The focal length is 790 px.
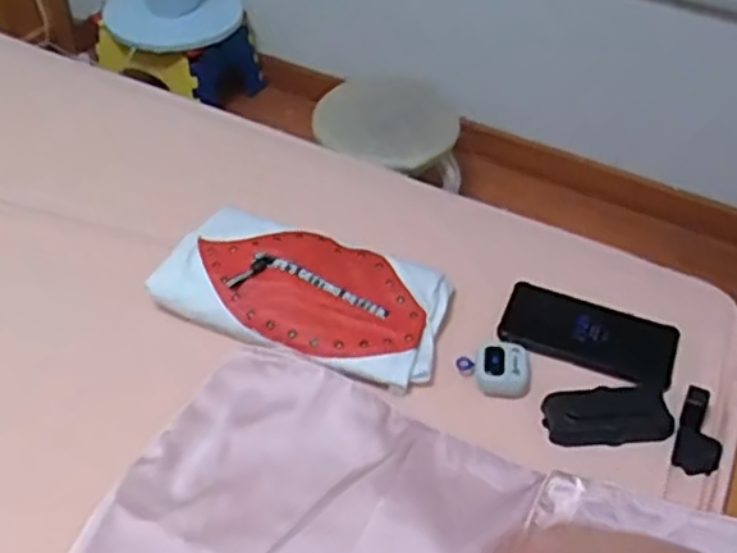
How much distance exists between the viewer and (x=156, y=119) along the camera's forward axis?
997 millimetres

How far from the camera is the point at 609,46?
1.62m

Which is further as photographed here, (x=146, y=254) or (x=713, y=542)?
(x=146, y=254)

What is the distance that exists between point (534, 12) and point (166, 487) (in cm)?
131.9

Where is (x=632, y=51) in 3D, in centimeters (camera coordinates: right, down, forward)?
(53.3, -45.3, 160.1)

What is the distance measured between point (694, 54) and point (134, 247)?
1.18 m

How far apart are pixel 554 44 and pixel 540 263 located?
3.021 feet

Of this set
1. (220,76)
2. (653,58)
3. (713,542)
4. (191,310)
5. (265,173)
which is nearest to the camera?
(713,542)

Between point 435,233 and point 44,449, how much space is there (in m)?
0.51

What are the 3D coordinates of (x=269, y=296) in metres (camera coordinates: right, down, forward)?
(-0.096, 0.019, 0.765)

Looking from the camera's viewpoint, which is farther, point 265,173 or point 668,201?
point 668,201

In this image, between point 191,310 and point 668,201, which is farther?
point 668,201

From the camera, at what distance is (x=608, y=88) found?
1.74 m

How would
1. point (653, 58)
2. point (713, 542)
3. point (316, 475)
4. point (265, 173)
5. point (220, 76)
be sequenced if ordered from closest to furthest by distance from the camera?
point (713, 542)
point (316, 475)
point (265, 173)
point (653, 58)
point (220, 76)

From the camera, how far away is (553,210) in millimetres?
1722

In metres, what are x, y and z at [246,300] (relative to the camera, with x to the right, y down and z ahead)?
(-0.118, 0.023, 0.764)

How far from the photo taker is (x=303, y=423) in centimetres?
70.2

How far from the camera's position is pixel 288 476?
0.67m

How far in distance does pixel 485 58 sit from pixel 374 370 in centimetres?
126.7

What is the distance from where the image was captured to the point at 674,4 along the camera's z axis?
142.1 cm

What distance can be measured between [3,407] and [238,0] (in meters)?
1.33

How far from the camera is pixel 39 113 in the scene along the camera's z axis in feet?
3.25

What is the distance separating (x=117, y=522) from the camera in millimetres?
623
